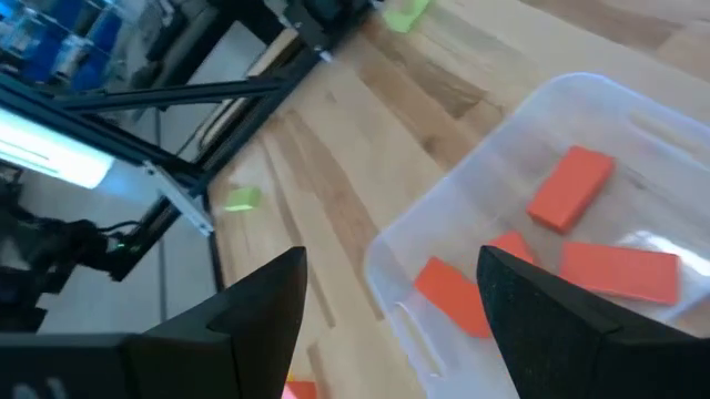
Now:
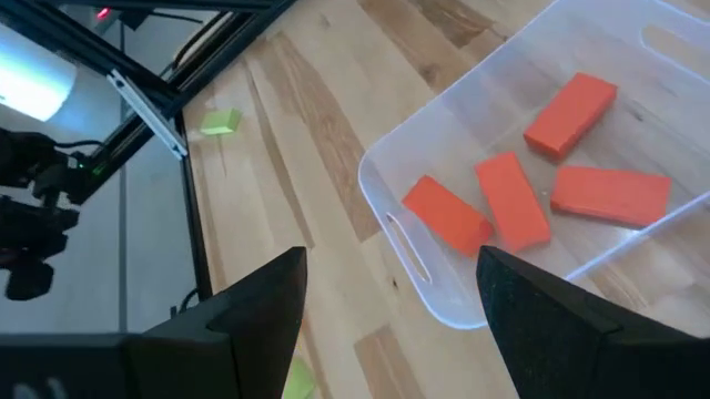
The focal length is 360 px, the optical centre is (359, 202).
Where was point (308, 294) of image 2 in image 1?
[332, 375]
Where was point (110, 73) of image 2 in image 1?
[142, 164]
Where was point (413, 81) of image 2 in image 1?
[416, 154]
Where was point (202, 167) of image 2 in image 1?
[227, 244]
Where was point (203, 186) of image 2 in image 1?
[229, 263]
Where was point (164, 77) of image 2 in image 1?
[190, 158]
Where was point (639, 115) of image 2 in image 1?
[641, 184]
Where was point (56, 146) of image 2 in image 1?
[99, 232]
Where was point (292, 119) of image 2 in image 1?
[306, 194]
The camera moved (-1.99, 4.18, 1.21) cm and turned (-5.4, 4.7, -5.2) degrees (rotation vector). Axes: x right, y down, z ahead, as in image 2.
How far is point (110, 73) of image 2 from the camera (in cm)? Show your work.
Same point in image 1: (142, 164)
Lens distortion: small
Without the rotation = (142, 164) rotated by (5.4, -4.7, 5.2) degrees = (102, 104)
Shift in y = 104 - 73 = 31 px
Pixels from centre = 104 - 202 = -98 px
Depth = (focal length * move down - pixels from centre * move ahead) / shift = (360 * 4.18 - (-98) * 1.21) / 31 = (1504.8 - (-118.58)) / 31 = 1623.38 / 31 = 52.4 cm
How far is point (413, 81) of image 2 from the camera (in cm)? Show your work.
Same point in image 1: (416, 154)
Lens distortion: small
Without the rotation = (416, 154) rotated by (5.4, -4.7, 5.2) degrees = (392, 124)
Shift in y = 124 - 81 = 43 px
Pixels from centre = 124 - 202 = -78 px
Depth = (focal length * move down - pixels from centre * move ahead) / shift = (360 * 4.18 - (-78) * 1.21) / 43 = (1504.8 - (-94.38)) / 43 = 1599.18 / 43 = 37.2 cm
